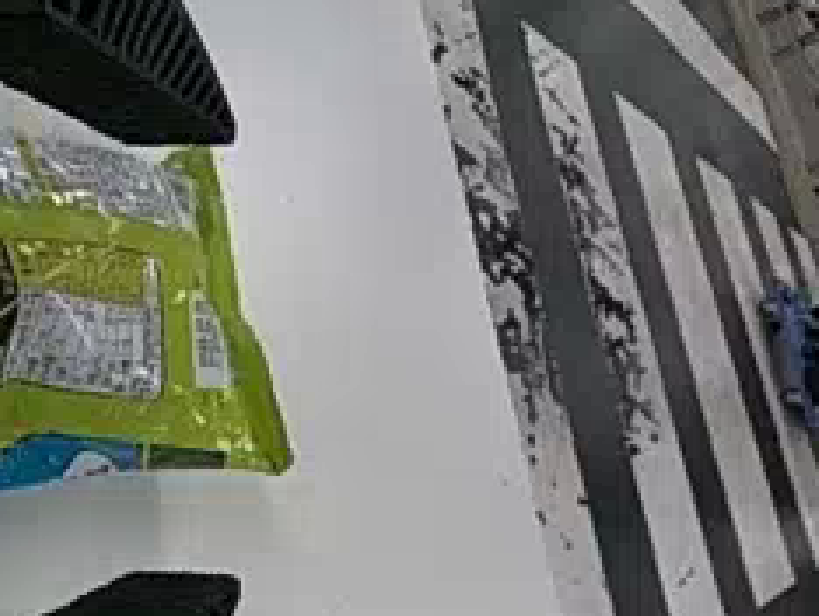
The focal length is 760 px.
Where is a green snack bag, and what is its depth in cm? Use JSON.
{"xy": [75, 365], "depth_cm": 26.7}
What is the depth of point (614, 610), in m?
2.054
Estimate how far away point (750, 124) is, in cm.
576.2
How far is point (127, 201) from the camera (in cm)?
30.2
